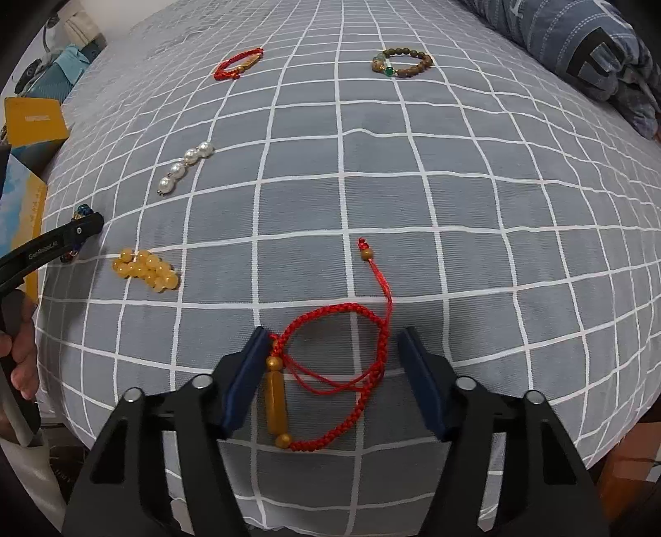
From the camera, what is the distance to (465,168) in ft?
0.461

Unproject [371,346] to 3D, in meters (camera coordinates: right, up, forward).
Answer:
(0.015, -0.035, 0.111)

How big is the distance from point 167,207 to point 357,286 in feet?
0.457

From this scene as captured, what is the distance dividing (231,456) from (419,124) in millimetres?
235

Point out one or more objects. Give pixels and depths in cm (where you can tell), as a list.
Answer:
- amber tube bead [276,403]: 9.9 cm
- brown bead bracelet [403,62]
- pearl strand [183,167]
- yellow bead bracelet [146,271]

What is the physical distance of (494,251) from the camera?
125 mm

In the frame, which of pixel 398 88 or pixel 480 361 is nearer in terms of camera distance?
pixel 480 361

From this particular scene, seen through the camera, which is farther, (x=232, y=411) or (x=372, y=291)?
(x=372, y=291)

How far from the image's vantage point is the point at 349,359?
109 millimetres

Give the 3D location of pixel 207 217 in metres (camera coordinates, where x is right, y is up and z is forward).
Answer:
(-0.080, 0.032, 0.140)

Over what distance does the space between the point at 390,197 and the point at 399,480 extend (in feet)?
0.488

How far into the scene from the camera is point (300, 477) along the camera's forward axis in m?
0.089

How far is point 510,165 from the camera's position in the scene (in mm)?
140

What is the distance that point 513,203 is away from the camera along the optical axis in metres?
0.133

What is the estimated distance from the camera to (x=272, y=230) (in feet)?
0.443

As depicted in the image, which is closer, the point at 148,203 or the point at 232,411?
the point at 232,411

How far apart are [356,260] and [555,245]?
5.35 inches

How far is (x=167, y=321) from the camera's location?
0.396 feet
